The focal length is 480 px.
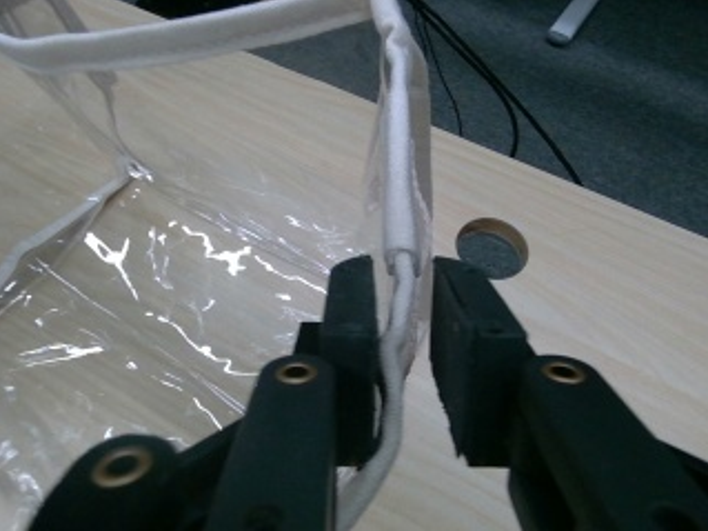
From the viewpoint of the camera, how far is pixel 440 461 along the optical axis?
0.858 ft

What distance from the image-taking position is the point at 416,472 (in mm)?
259

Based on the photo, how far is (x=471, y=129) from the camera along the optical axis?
50.25 inches

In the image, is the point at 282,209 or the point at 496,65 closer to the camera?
the point at 282,209

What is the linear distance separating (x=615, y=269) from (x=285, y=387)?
1.037 feet

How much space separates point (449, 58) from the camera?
1419 millimetres

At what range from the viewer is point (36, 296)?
310mm

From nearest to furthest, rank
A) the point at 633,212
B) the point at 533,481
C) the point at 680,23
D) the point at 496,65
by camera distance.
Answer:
the point at 533,481, the point at 633,212, the point at 496,65, the point at 680,23

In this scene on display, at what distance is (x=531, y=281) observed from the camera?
0.317 meters

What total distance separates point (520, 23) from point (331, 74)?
2.099ft

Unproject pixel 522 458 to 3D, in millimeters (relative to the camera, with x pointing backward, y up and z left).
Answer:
(-72, -29, -25)

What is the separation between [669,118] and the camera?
4.233ft

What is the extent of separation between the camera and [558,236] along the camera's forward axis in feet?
1.102

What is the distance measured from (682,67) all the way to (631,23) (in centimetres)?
23.0

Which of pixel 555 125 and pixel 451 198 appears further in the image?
pixel 555 125

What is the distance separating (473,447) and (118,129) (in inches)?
15.60

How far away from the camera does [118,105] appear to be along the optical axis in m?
0.402

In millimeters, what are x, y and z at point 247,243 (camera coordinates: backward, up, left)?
(-332, 15, 73)

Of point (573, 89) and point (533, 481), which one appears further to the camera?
point (573, 89)

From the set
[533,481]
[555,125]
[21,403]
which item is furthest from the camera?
[555,125]

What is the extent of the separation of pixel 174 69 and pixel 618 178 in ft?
3.663

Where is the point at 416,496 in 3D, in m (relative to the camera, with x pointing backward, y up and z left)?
(-0.253, -0.121, -0.033)

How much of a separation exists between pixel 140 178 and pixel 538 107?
1218 mm
